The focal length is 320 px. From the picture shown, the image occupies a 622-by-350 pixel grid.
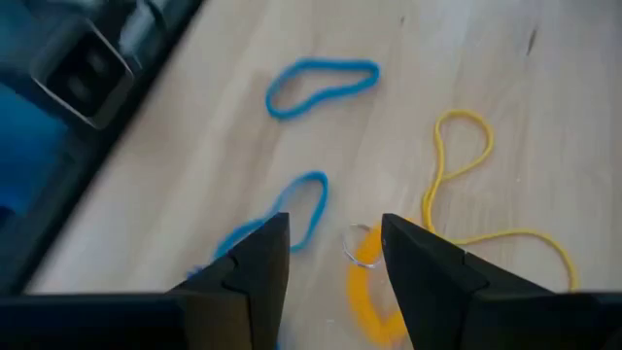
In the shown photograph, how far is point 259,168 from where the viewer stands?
0.610 feet

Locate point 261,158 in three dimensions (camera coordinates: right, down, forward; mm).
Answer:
(-28, -8, 188)

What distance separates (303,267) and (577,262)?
143 mm

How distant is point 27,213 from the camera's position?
17.4cm

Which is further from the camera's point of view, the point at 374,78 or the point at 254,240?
the point at 374,78

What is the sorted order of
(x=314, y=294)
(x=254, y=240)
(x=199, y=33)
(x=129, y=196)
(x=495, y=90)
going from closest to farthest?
(x=254, y=240) → (x=314, y=294) → (x=129, y=196) → (x=495, y=90) → (x=199, y=33)

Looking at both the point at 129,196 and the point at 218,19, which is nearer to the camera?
the point at 129,196

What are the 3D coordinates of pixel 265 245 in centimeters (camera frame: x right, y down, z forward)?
(-1.1, 1.8, 7.8)

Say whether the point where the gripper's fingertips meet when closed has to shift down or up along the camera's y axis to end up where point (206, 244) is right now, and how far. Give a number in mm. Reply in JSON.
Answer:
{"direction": "down", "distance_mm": 20}

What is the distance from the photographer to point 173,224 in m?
0.175

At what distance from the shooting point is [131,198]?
0.181m

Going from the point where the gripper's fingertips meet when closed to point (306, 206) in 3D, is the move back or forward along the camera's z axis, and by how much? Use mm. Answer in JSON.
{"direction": "forward", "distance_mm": 68}

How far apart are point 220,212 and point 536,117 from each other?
0.200 m

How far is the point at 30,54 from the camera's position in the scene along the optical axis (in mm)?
147

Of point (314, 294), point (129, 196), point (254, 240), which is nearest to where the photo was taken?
point (254, 240)

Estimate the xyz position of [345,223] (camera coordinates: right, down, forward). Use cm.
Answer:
(2.0, 2.8, 17.3)

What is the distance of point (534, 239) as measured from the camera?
0.551 ft

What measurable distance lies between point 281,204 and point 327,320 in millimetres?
64

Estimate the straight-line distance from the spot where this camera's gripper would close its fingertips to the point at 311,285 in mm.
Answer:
67

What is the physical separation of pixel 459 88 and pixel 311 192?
0.118 m

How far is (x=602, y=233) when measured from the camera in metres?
0.169

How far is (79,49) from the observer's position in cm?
16.0

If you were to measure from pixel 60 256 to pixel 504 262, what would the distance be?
23.8cm

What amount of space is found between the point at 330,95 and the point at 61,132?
6.51 inches

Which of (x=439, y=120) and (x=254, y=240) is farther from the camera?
(x=439, y=120)

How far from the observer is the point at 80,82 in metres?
0.164

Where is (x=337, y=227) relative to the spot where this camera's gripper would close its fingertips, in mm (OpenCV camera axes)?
(5, 11, 64)
